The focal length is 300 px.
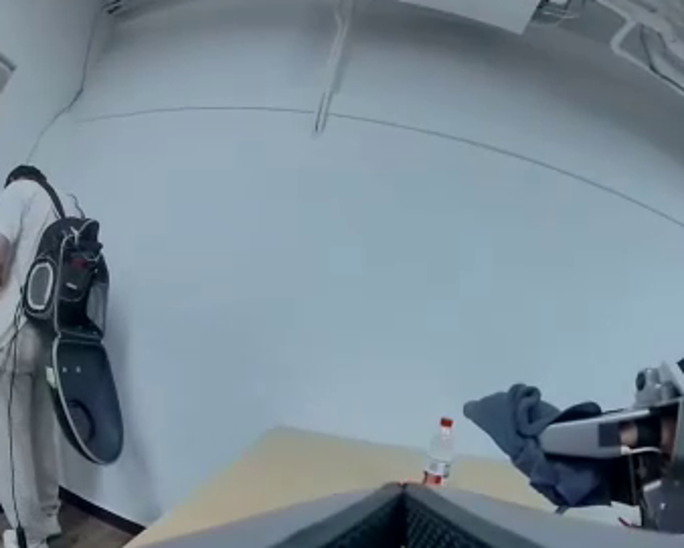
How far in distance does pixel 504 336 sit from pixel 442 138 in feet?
3.084

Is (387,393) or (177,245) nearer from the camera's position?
(387,393)

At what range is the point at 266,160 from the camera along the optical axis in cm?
140.6

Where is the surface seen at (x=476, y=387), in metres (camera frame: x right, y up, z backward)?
(0.525, -0.439, -1.059)

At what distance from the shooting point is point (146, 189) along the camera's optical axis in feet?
4.771

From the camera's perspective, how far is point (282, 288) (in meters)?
1.249

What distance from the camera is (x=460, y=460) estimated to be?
0.930 m

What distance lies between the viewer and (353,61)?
1504 mm

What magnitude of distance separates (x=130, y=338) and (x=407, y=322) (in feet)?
4.035

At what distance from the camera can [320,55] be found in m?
1.530

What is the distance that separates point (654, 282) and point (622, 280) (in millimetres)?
241

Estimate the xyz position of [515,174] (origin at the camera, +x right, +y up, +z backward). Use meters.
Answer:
(0.775, 0.487, -1.267)

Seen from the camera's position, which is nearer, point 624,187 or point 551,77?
point 624,187

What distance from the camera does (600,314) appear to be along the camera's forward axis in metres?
1.073

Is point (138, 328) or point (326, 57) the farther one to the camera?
point (326, 57)

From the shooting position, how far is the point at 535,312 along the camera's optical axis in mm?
1111

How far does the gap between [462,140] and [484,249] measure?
0.543 meters
